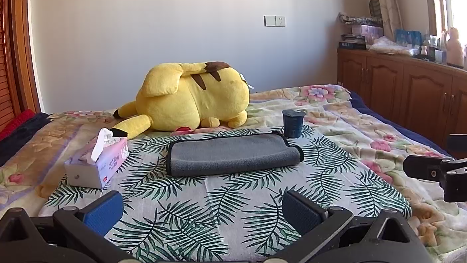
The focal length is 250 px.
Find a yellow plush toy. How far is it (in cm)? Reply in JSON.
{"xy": [204, 95], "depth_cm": 79.8}
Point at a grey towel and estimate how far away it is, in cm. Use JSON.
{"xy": [193, 157], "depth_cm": 54.0}
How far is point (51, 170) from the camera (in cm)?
54.0
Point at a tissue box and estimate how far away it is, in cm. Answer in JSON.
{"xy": [82, 174], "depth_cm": 44.8}
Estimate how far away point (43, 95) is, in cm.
169.7
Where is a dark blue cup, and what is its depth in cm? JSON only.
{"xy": [293, 117], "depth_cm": 62.7}
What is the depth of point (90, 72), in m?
1.685
